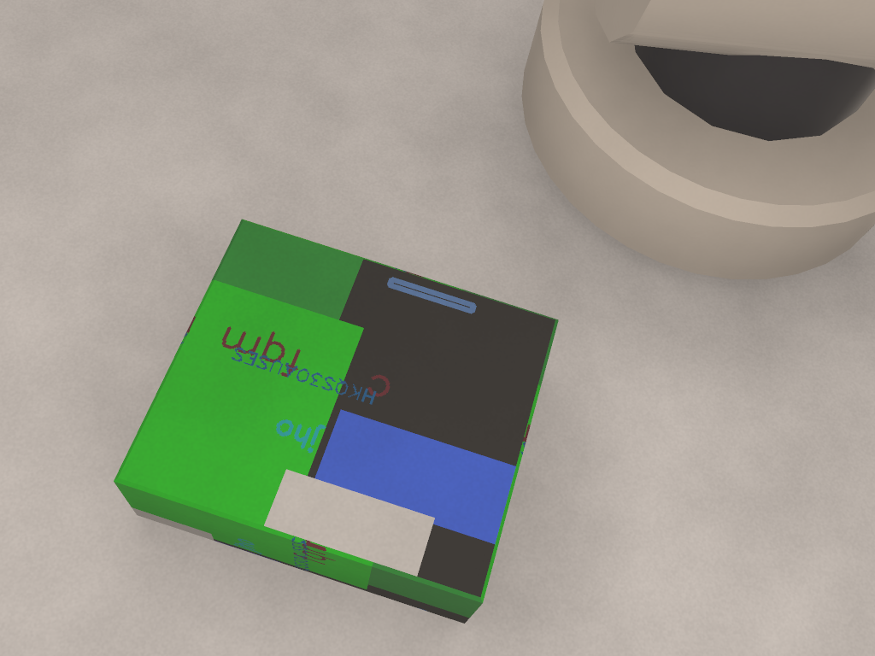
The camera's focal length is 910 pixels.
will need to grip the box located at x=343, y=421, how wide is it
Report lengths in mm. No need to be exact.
Just about 79 millimetres.

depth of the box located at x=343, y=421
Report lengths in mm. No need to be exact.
The box located at x=343, y=421 sits about 197 millimetres away.

